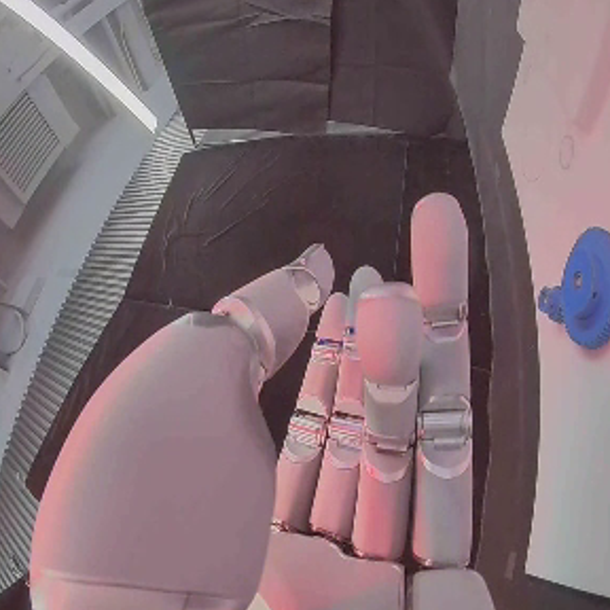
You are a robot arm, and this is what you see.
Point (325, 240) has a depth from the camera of 97.0 centimeters.
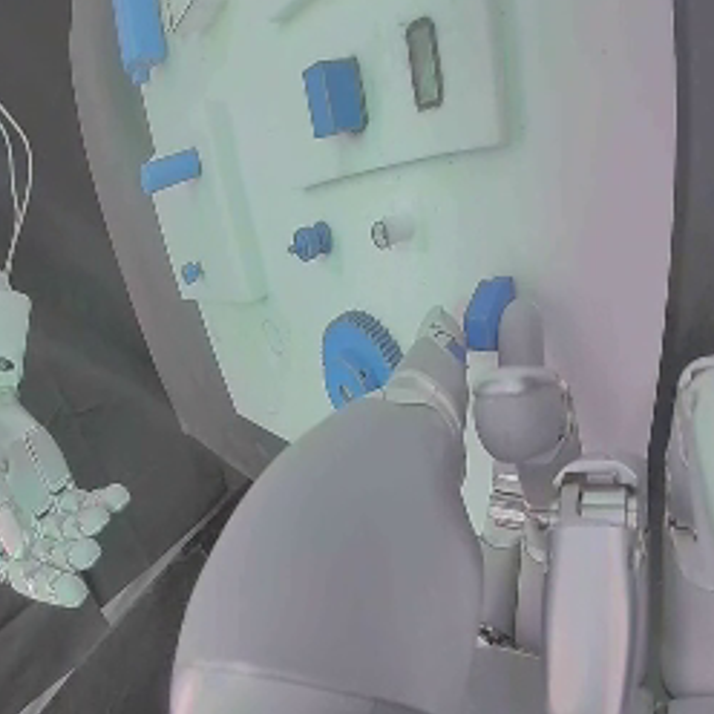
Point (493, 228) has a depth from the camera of 13.4 centimeters.
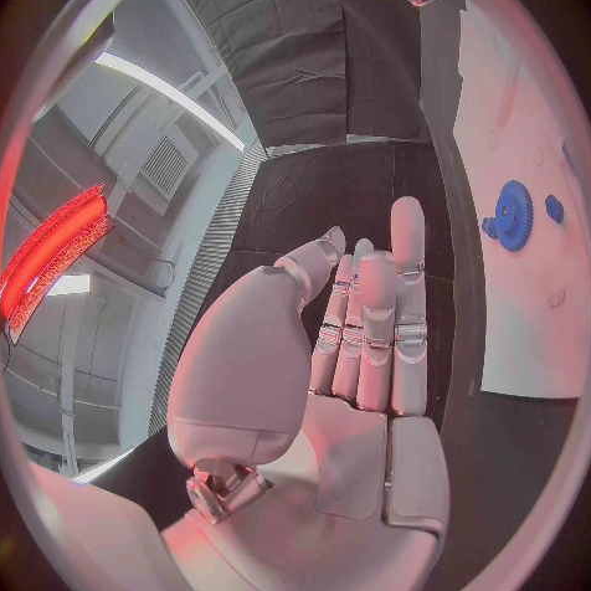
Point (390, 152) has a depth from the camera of 87.2 centimeters.
